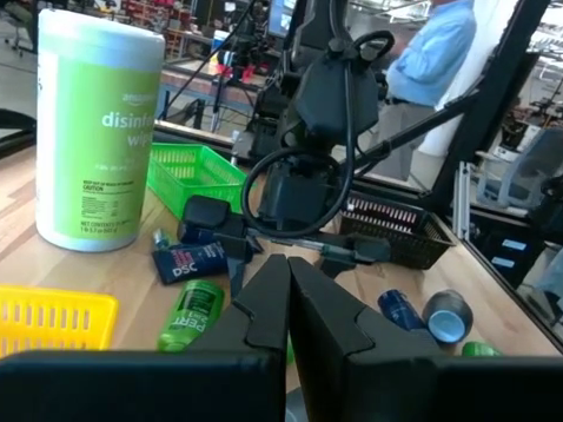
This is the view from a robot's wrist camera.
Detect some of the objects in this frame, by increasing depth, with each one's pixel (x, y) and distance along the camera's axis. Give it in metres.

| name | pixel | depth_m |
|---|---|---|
| disinfecting wipes canister | [98, 79] | 0.316 |
| green soda can | [198, 305] | 0.322 |
| green soda can | [471, 349] | 0.357 |
| dark blue can | [393, 304] | 0.393 |
| green plastic basket | [177, 173] | 0.618 |

